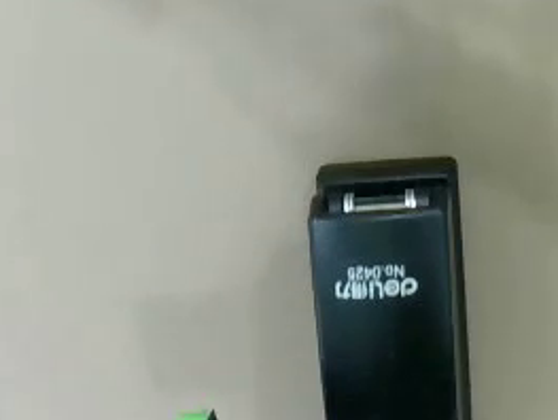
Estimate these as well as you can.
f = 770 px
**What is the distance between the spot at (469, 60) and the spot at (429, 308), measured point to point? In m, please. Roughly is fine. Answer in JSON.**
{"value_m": 0.06}

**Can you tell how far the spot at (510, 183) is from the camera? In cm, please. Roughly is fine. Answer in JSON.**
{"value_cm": 17}

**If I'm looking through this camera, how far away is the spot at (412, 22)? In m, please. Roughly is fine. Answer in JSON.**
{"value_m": 0.17}

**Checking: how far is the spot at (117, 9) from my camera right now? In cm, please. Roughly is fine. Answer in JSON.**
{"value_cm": 18}

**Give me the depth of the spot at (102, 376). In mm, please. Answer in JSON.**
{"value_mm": 218}

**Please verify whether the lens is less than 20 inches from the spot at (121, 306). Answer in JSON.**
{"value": true}

